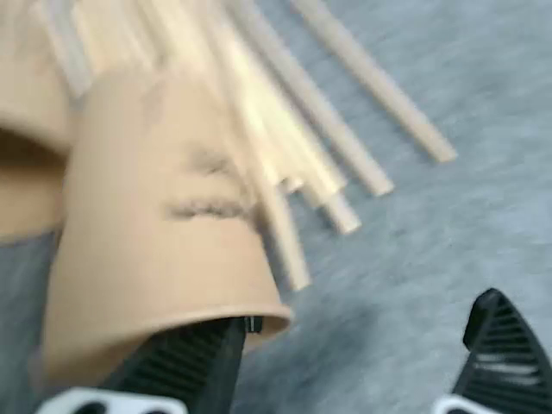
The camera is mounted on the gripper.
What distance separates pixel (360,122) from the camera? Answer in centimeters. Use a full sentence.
The z-distance from the camera to pixel (360,122) is 18 cm.
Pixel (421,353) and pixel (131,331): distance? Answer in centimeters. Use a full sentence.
The Euclidean distance from pixel (421,353) to pixel (131,331) measures 11 cm.
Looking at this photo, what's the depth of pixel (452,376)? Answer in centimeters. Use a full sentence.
The camera is separated from pixel (452,376) by 14 cm.
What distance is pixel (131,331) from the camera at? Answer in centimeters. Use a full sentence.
The camera sees pixel (131,331) at a depth of 9 cm.
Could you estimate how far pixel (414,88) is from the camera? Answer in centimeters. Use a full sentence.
From the lens, pixel (414,88) is about 19 cm away.
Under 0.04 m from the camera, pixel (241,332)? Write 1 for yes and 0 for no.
0
